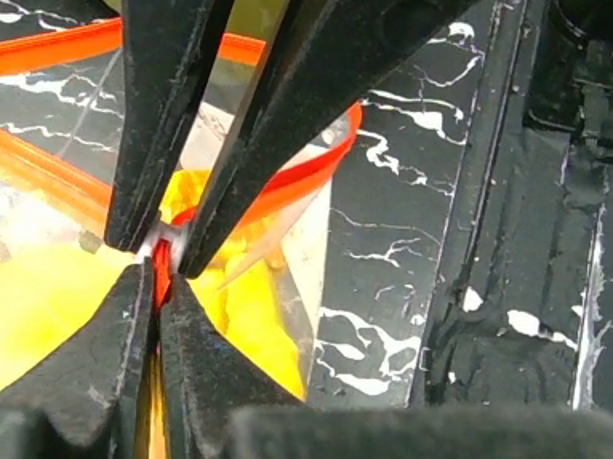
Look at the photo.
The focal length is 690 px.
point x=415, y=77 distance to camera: 48.1 centimeters
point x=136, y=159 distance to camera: 12.5 centimeters
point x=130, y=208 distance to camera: 13.4 centimeters
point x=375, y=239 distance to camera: 42.6 centimeters
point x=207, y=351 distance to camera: 9.8 centimeters
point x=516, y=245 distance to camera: 43.5 centimeters
